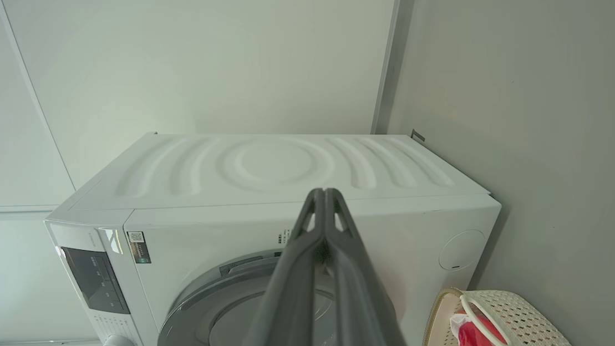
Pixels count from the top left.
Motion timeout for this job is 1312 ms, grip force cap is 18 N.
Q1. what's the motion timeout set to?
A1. The motion timeout is 1312 ms.

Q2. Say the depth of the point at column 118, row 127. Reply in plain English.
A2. Judging by eye, the point at column 118, row 127 is 36.1 inches from the camera.

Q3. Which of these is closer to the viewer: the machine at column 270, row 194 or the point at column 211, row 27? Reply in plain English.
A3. Depth-wise, of the machine at column 270, row 194 and the point at column 211, row 27, the nearer is the machine at column 270, row 194.

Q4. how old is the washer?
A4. I can't tell the washer's age from a photo.

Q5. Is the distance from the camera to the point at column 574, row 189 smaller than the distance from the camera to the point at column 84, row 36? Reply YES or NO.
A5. YES

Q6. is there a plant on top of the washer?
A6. No, there's nothing sitting on top of the washer.

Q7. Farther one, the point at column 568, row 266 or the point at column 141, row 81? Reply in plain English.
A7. From the camera's viewpoint, the farther of the point at column 568, row 266 and the point at column 141, row 81 is the point at column 141, row 81.

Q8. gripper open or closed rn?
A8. Looks closed.

